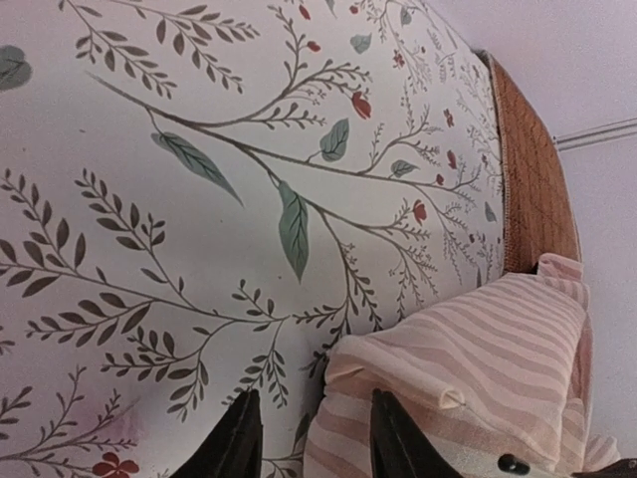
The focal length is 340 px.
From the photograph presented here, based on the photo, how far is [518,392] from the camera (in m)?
0.108

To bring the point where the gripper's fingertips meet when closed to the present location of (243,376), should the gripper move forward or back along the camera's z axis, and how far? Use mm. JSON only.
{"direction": "forward", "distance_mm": 22}

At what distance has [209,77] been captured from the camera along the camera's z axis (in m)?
0.120

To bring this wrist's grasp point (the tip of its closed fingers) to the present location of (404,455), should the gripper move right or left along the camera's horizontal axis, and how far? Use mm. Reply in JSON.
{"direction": "right", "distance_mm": 19}

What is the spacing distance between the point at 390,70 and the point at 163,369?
0.214 meters

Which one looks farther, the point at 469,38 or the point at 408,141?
the point at 469,38

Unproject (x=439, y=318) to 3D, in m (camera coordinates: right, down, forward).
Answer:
(0.060, 0.041, 0.154)

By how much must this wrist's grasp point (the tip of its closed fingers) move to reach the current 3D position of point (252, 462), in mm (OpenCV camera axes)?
(-18, 13, -13)

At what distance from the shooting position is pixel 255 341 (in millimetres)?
121

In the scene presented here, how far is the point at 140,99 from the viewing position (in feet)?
0.332

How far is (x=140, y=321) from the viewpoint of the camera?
0.312 ft

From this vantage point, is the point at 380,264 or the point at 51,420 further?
the point at 380,264

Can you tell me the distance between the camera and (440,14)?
0.325m

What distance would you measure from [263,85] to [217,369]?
116 mm

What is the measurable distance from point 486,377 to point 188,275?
11.9 cm

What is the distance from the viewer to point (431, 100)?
9.45 inches

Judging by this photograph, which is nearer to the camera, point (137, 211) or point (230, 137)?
point (137, 211)

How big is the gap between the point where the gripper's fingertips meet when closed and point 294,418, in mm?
42

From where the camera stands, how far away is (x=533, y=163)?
0.394m

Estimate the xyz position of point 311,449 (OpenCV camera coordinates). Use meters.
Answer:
(-0.002, 0.090, 0.123)

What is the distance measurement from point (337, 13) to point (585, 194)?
77.6cm

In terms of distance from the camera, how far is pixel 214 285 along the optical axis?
114mm

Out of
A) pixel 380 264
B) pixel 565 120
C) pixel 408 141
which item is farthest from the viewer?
pixel 565 120

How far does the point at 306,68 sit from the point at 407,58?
11.4 cm

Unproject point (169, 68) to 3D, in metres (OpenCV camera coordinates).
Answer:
(-0.055, -0.062, 0.109)

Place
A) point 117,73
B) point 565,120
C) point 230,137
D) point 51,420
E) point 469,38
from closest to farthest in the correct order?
point 51,420
point 117,73
point 230,137
point 469,38
point 565,120

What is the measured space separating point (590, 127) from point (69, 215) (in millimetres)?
913
